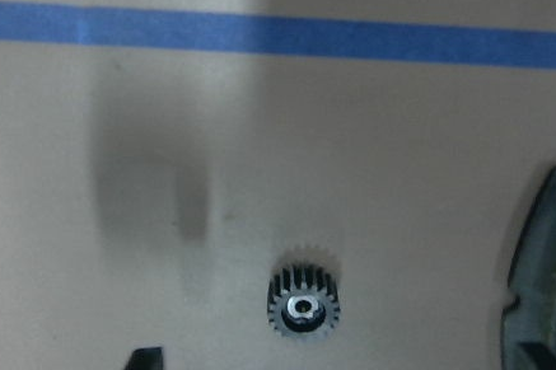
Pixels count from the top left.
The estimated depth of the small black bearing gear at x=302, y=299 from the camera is 17.5 cm.
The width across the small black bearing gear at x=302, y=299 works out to 2.1 cm.
